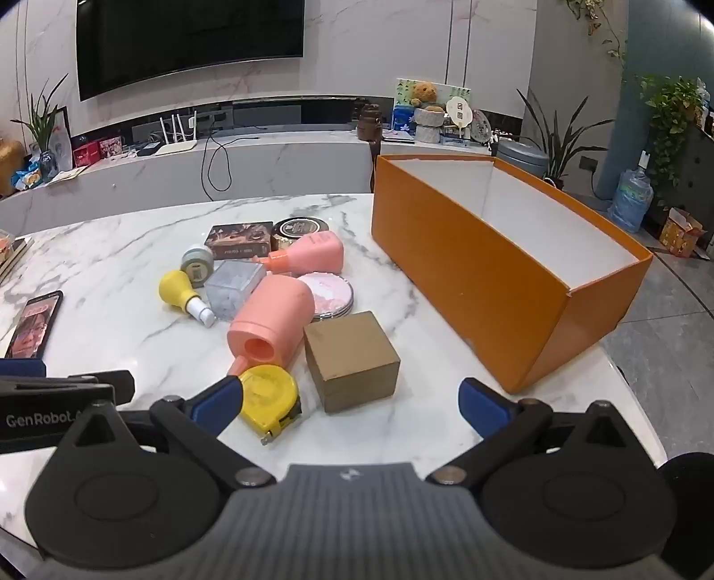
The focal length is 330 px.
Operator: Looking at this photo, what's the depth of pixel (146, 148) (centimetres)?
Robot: Its depth is about 128.9 cm.
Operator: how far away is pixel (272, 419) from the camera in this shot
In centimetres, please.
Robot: Maybe 22.0 cm.
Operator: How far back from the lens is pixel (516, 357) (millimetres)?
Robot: The depth is 247 mm.
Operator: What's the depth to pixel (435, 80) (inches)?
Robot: Its depth is about 53.3 in.
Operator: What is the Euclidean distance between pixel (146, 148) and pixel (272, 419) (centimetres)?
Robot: Roughly 165.3 cm.
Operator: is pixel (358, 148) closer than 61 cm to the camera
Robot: No
